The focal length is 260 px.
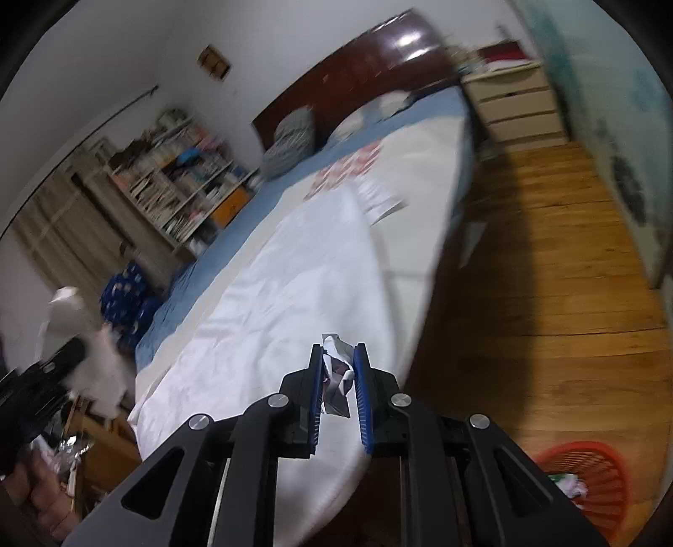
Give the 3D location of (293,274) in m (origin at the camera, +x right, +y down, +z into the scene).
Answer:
(-0.086, -0.030, 0.510)

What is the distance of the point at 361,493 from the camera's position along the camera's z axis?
196mm

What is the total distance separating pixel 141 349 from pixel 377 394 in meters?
1.488

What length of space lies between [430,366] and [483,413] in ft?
0.741

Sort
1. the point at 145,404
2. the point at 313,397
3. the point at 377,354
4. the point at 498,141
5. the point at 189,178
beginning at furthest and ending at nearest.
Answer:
the point at 189,178 > the point at 498,141 > the point at 145,404 > the point at 377,354 > the point at 313,397

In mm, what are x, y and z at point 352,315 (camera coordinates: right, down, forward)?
(18, 30, 298)

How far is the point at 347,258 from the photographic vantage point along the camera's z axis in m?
0.364

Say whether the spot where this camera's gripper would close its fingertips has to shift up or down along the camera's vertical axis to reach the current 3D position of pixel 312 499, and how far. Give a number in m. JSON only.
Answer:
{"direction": "down", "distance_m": 0.159}

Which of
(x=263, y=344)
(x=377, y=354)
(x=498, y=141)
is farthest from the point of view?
(x=498, y=141)

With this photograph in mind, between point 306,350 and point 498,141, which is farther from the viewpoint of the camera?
point 498,141

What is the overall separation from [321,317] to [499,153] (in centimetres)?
156.8

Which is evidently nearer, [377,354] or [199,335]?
[377,354]

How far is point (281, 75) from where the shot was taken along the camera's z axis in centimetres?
163.5

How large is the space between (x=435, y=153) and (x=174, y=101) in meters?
3.327

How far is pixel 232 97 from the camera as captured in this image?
194.8 centimetres

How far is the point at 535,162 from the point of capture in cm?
95.6

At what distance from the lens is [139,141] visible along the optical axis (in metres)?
1.746

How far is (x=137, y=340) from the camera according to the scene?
1607 millimetres

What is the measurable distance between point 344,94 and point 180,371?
6.315 ft

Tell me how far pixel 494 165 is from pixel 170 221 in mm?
2699

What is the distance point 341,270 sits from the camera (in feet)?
1.160

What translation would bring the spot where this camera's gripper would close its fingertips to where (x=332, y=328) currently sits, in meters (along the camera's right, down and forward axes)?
(-0.006, 0.010, 0.172)

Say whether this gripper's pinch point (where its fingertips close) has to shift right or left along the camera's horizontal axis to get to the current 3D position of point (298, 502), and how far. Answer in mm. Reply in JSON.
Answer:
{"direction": "left", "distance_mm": 37}

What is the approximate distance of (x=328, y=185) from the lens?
33.75 inches

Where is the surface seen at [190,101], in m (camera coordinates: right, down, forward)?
(-1.704, -2.189, 2.059)

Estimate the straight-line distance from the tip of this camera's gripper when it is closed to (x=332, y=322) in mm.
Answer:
176
